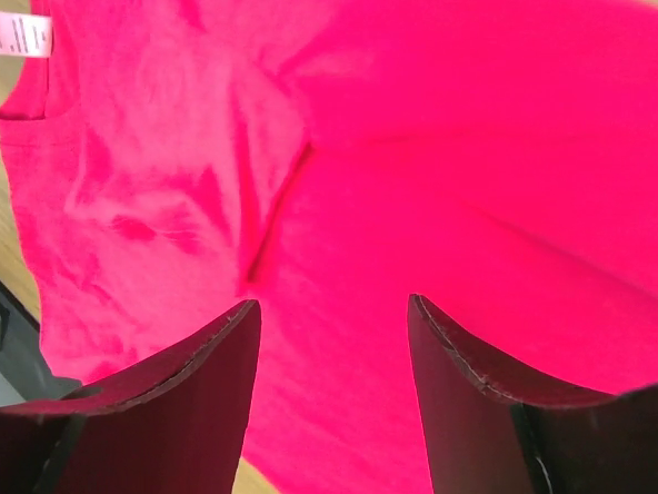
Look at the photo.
Does the white neck label at <18, 33> lie left or right of the jaws?
Answer: left
Compute the distance between the fingertips and the red cloth at <331, 149>. Give it in mm.
Answer: 96
Along the line the hand is pointing, how far ahead of the fingertips does the white neck label at <18, 33> lie? Give it in mm.
Answer: 201
